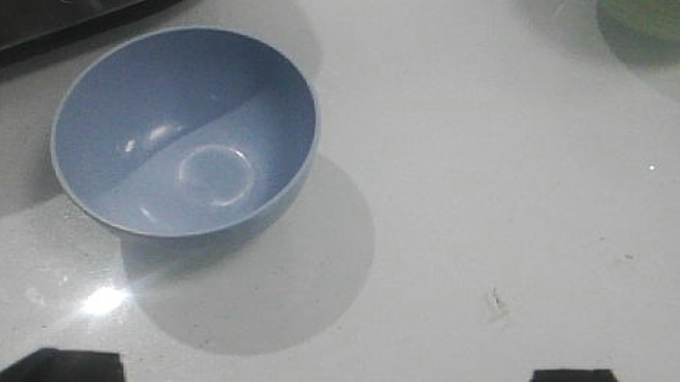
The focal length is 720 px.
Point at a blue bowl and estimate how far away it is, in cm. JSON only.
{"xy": [182, 135], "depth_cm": 42.6}
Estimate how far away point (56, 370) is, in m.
0.100
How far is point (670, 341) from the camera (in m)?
0.360
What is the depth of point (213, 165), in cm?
42.1
